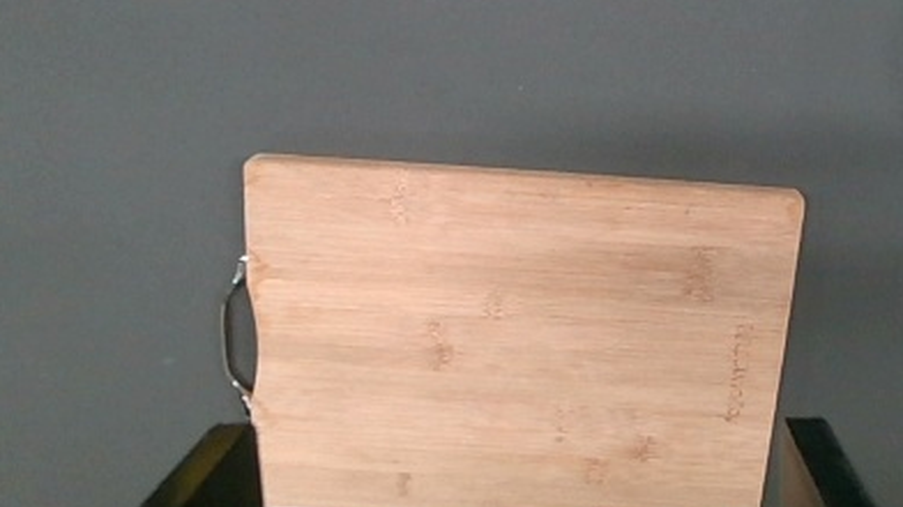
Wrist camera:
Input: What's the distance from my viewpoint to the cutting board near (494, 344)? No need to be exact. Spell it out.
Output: Fifty-five centimetres.
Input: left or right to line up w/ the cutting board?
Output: Left.
